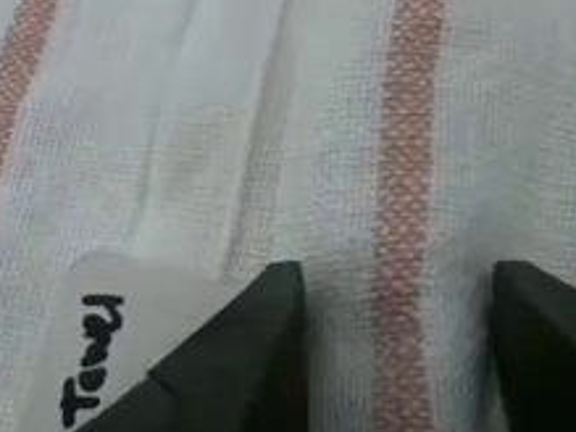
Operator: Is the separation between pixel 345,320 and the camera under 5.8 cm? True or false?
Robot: False.
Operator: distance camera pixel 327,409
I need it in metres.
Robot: 0.107 m.
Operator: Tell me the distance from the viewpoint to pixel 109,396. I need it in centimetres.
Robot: 11.7 cm.
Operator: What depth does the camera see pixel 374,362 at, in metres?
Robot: 0.107 m.
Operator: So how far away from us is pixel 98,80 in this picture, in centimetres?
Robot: 14.2 cm.
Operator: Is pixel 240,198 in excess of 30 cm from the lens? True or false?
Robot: False.
